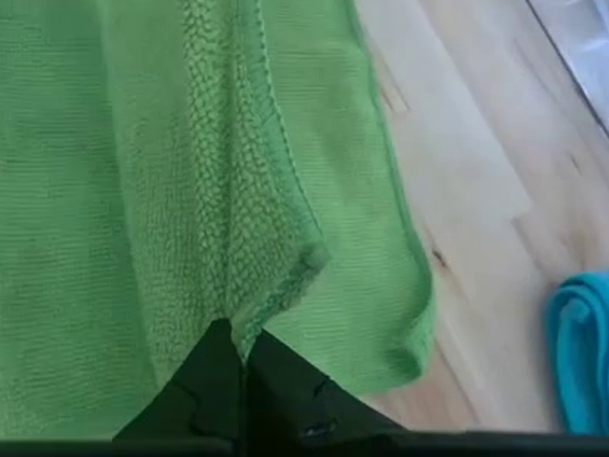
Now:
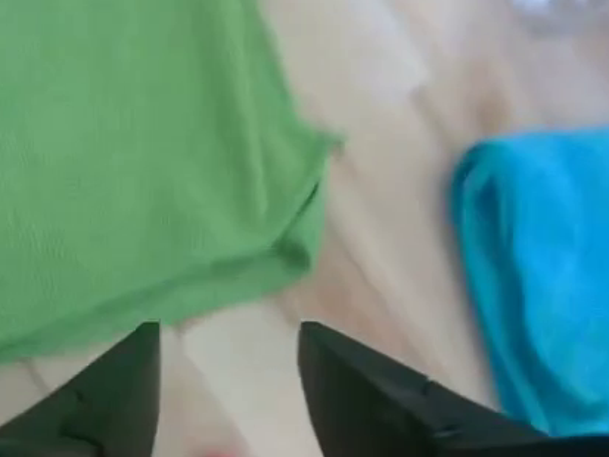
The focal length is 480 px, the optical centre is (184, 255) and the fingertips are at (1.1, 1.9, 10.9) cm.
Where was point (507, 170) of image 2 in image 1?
[608, 307]
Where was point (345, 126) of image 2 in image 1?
[454, 249]
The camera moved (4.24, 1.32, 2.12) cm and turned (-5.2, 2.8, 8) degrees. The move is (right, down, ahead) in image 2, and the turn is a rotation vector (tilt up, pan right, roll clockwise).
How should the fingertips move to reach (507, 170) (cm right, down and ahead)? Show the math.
In image 1: (608, 307)
Lens distortion: small
With the camera's turn undone = (608, 307) rotated by (5.2, -2.8, -8) degrees = (568, 207)
Parallax in x = 568 - 507 = 61 px
Pixels from centre = 568 - 184 = 384 px
Depth = (focal length * move right - pixels from centre * move ahead) / parallax = (480 * 4.24 - 384 * 2.12) / 61 = (2035.2 - 814.08) / 61 = 1221.12 / 61 = 20.0 cm
Right of the camera ≈ 13.7 cm
Down from the camera ≈ -3.6 cm
Offset = (right, down, depth) - fingertips = (13.7, -3.6, 20.0) - (1.1, 1.9, 10.9) = (12.6, -5.5, 9.1) cm
Would the fingertips close on that exact spot? no
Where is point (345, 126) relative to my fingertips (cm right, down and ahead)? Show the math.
In image 1: (454, 249)
Lens distortion: small
With the camera's turn undone = (454, 249) rotated by (5.2, -2.8, -8) degrees = (420, 171)
Parallax in x = 420 - 345 = 75 px
Pixels from centre = 420 - 184 = 236 px
Depth = (focal length * move right - pixels from centre * move ahead) / parallax = (480 * 4.24 - 236 * 2.12) / 75 = (2035.2 - 500.32) / 75 = 1534.88 / 75 = 20.5 cm
Right of the camera = (x - centre x) * depth / focal length = (345 - 184) * 20.5 / 480 = 6.9 cm
Down from the camera = (y - centre y) * depth / focal length = (126 - 255) * 20.5 / 480 = -5.5 cm
Offset = (right, down, depth) - fingertips = (6.9, -5.5, 20.5) - (1.1, 1.9, 10.9) = (5.8, -7.4, 9.6) cm
Would the fingertips close on that exact spot? no
